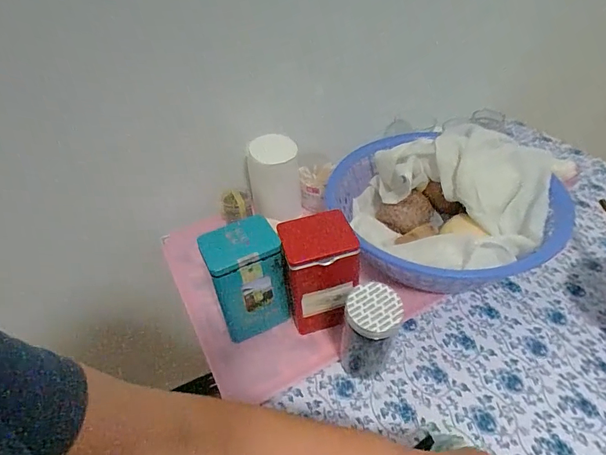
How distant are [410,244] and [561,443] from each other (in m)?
0.26

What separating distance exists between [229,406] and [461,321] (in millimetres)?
330

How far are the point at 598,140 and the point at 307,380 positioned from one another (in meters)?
1.80

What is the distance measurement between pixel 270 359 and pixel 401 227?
0.898 ft

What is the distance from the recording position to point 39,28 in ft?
1.32

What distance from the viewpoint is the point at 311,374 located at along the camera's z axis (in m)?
0.48

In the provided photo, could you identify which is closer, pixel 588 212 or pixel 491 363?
pixel 491 363

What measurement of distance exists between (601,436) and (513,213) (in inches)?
10.76

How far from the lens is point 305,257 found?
0.44m

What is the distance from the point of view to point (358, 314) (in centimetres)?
39.7

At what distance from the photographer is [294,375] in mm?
483

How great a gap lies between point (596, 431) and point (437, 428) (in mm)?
159

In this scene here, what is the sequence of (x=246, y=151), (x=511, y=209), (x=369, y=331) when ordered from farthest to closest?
(x=246, y=151), (x=511, y=209), (x=369, y=331)

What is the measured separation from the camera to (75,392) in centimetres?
24.7

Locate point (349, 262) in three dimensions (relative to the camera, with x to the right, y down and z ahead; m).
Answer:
(0.053, 0.039, 0.448)

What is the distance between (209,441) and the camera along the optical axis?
310mm

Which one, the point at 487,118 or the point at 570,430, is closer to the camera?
the point at 570,430

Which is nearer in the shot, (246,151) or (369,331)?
(369,331)

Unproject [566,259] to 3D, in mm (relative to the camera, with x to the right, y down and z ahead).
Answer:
(385, 47, 590)

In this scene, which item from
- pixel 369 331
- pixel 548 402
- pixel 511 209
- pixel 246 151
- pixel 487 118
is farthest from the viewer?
pixel 487 118

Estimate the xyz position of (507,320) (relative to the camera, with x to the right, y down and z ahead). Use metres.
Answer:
(0.263, 0.120, 0.520)

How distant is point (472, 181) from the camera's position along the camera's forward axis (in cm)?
56.0

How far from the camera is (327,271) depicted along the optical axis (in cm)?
45.0
